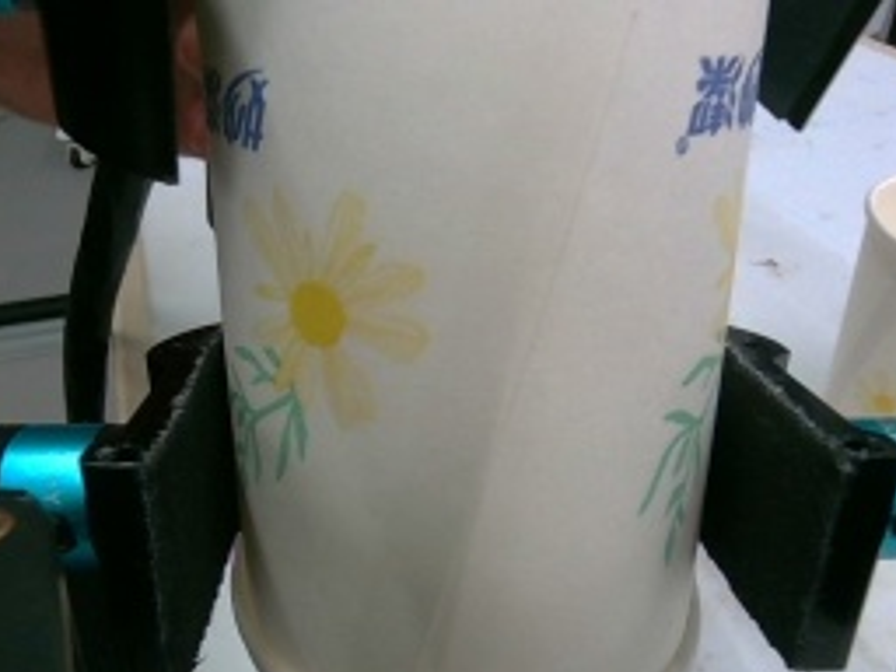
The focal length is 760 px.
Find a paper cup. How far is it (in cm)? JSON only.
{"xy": [477, 162], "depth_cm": 6.8}
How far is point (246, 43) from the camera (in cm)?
7.1
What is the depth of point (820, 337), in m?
0.287
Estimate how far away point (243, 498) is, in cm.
9.6
